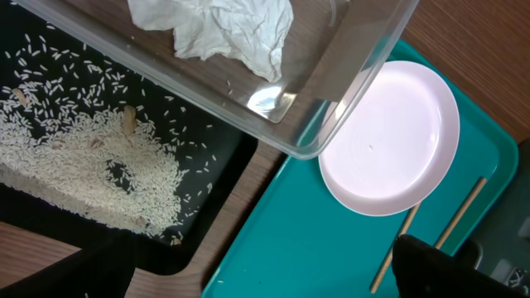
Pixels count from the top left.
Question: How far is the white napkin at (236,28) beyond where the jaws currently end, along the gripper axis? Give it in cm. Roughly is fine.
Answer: ~22 centimetres

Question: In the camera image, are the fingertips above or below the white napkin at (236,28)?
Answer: below

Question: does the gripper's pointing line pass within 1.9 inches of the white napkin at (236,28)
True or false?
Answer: false

